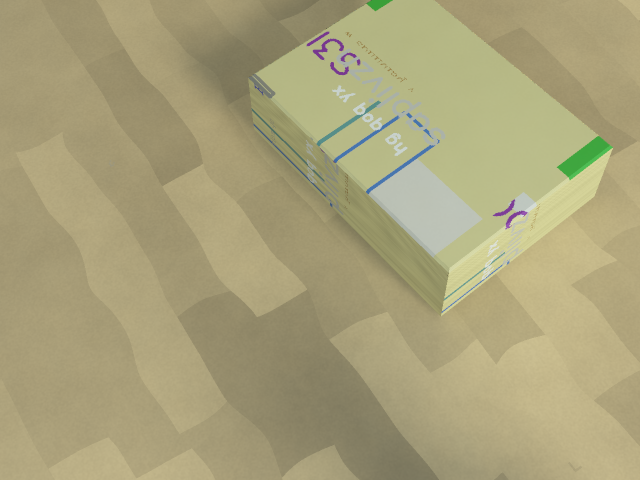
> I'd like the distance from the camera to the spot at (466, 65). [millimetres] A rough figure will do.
About 316 millimetres
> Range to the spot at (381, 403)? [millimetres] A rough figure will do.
About 289 millimetres
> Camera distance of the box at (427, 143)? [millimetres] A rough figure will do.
About 301 millimetres
